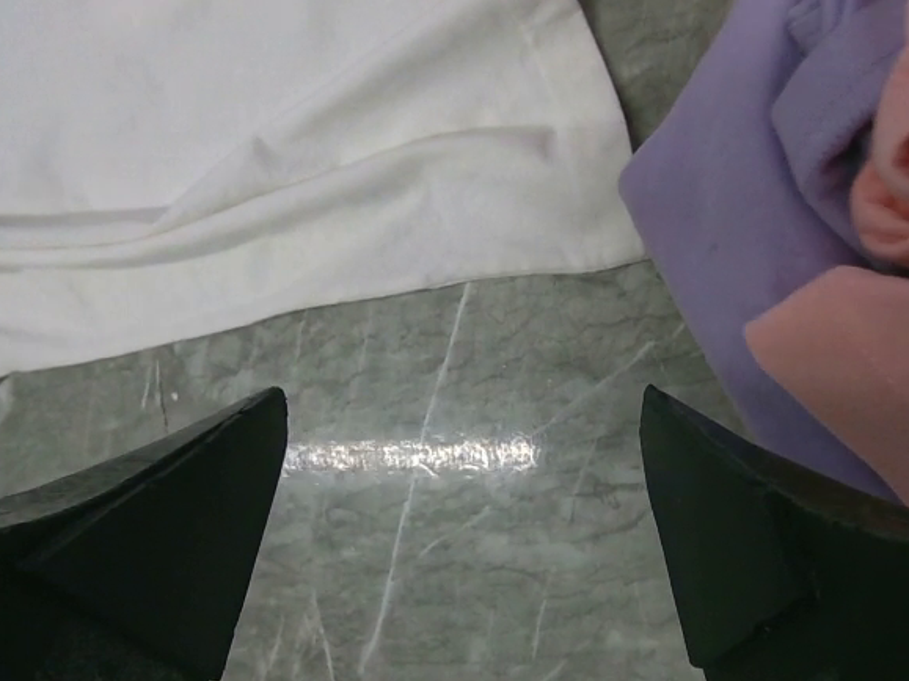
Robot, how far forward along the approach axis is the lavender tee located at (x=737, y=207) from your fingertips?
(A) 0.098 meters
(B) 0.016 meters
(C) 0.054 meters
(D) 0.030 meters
(C) 0.054 meters
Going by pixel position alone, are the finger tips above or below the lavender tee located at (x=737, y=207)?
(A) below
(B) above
(A) below
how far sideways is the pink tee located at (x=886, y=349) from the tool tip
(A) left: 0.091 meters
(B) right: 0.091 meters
(B) right: 0.091 meters
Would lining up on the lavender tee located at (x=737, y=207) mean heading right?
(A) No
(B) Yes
(B) Yes
